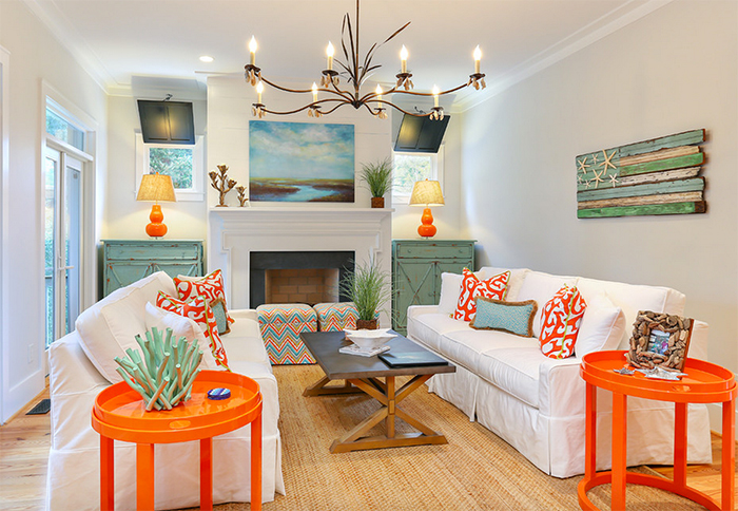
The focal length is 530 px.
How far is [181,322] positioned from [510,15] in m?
3.29

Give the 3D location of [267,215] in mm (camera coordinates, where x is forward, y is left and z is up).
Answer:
(5504, 1055, 410)

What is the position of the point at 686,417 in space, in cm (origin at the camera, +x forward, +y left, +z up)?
(249, -149, -76)

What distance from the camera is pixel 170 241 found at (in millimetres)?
5480

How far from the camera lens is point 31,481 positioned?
2.45 meters

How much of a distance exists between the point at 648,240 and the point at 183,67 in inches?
175

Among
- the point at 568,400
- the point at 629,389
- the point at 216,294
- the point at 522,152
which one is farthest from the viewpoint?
the point at 522,152

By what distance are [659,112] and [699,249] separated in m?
0.99

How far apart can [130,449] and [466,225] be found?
16.7 ft

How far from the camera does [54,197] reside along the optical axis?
4.52 meters

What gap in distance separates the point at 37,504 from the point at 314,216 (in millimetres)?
3782

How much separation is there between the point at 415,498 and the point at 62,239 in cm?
399

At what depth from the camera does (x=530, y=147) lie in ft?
17.0

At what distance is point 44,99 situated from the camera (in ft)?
12.8

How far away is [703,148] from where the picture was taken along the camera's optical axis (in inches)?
129

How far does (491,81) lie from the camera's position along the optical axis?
5.68m

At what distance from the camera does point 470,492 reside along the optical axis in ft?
7.78

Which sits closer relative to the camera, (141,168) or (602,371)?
(602,371)

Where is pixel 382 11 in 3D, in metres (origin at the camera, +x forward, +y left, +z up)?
(3.89, -0.10, 1.79)

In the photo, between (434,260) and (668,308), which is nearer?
(668,308)

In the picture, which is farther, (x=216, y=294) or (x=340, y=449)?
(x=216, y=294)

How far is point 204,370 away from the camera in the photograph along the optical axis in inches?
85.1

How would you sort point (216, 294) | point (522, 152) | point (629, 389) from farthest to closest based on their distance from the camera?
point (522, 152) > point (216, 294) > point (629, 389)
